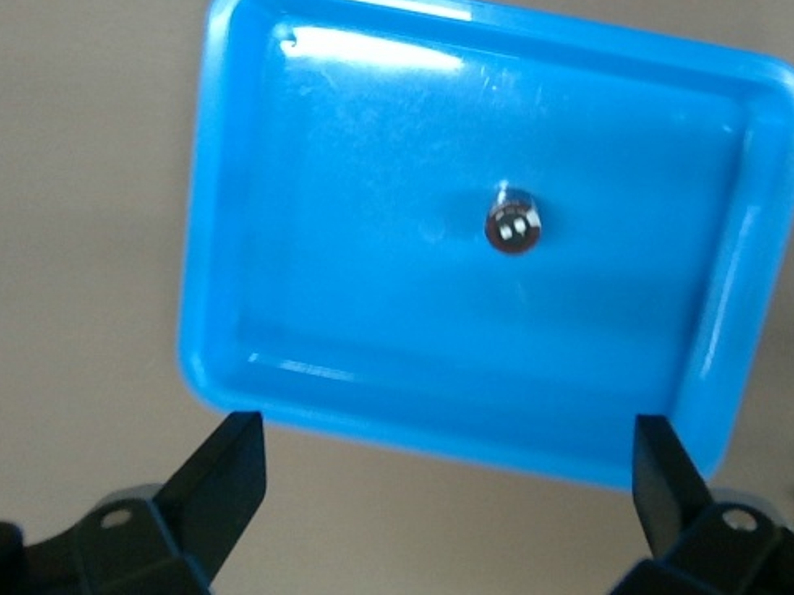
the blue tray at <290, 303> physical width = 33.6 cm
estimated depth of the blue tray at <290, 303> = 39.8 cm
